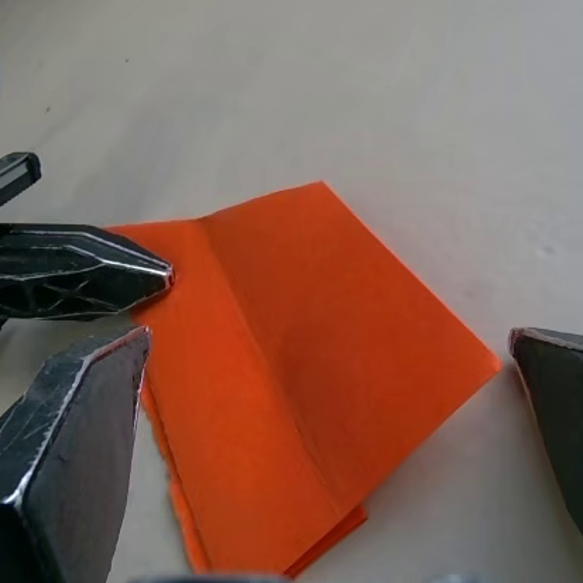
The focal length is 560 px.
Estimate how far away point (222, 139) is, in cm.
20.0
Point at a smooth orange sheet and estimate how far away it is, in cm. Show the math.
Pixel: (305, 364)
Endpoints: (148, 413), (477, 339)
Size in pixels = sqrt((477 - 148)**2 + (413 - 339)**2) = 337 px
Actual size ~ 7.8 cm
Distance from the camera = focal length * actual size / size in pixels = 560 * 7.8 / 337 = 13.0 cm
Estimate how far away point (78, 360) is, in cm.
8.0
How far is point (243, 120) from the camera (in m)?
0.20
